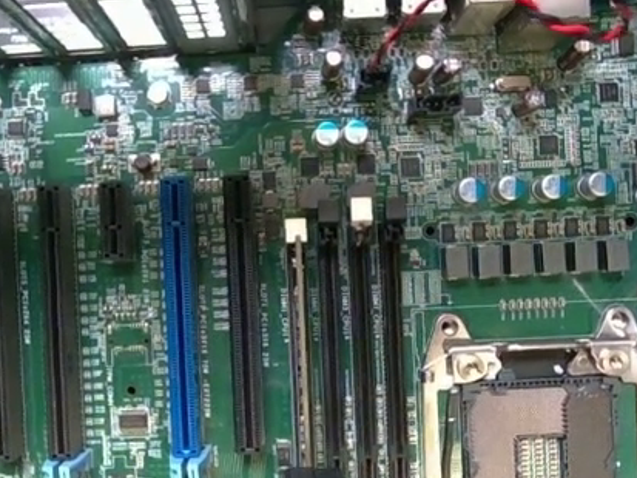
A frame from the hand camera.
distance camera point <469, 230>
Answer: approximately 8.2 in
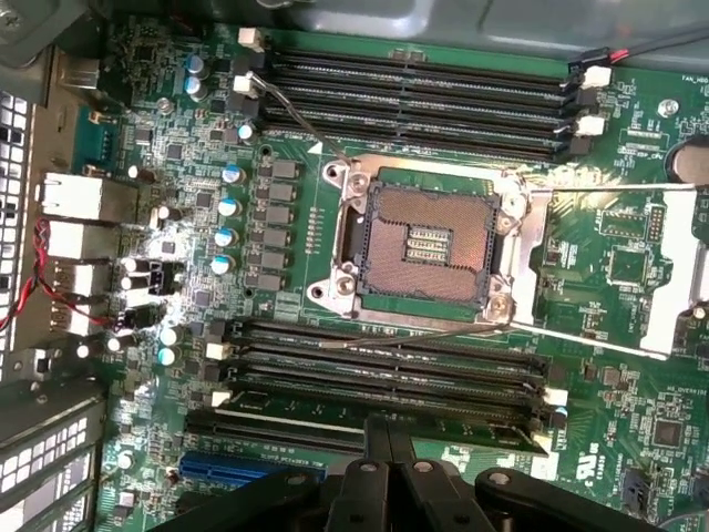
distance camera the CPU socket @ <427, 243>
Answer: approximately 7.9 in
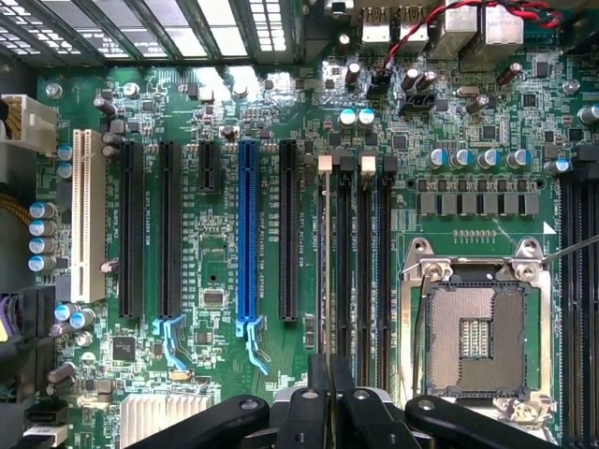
distance camera the CPU socket @ <476, 338>
Answer: approximately 7.4 in
